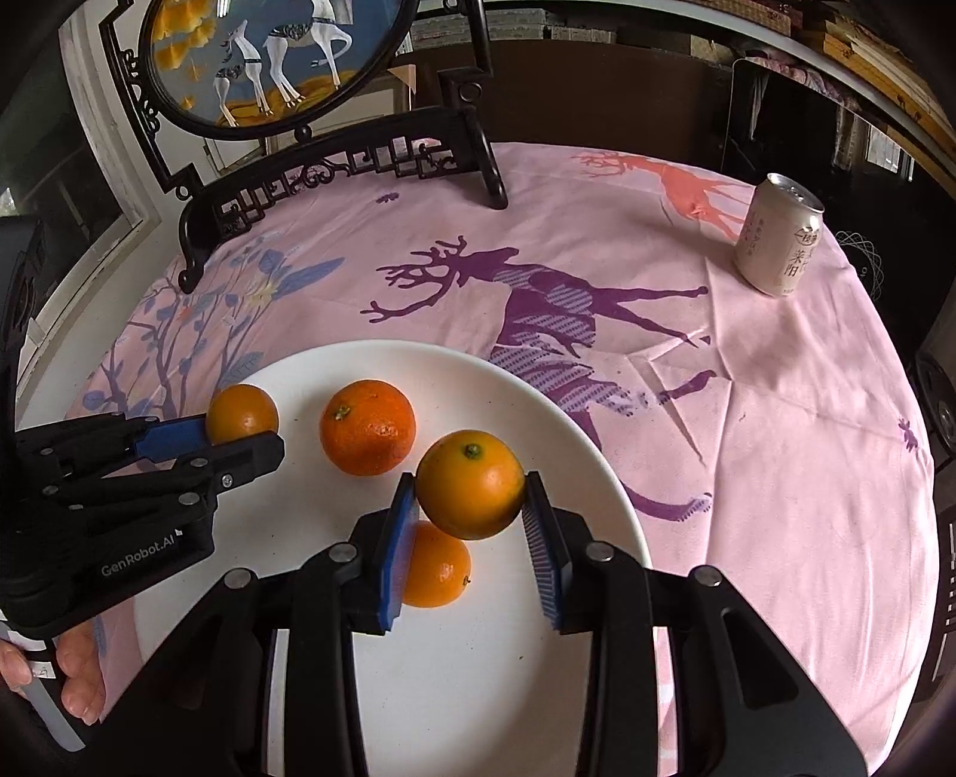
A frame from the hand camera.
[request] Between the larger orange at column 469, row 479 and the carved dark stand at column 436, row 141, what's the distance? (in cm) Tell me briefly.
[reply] ~37.5 cm
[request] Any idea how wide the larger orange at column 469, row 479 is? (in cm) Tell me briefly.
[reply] Maybe 3.2 cm.
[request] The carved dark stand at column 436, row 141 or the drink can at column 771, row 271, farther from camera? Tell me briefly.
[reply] The carved dark stand is farther.
